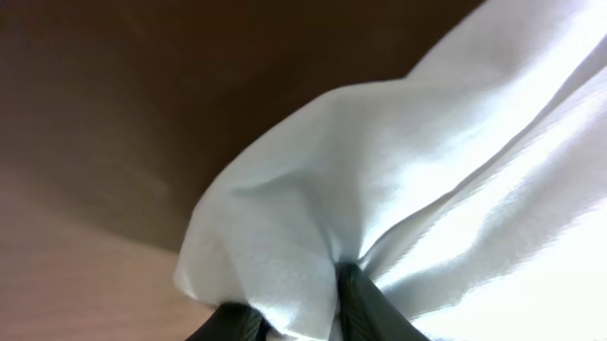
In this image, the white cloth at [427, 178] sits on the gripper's right.
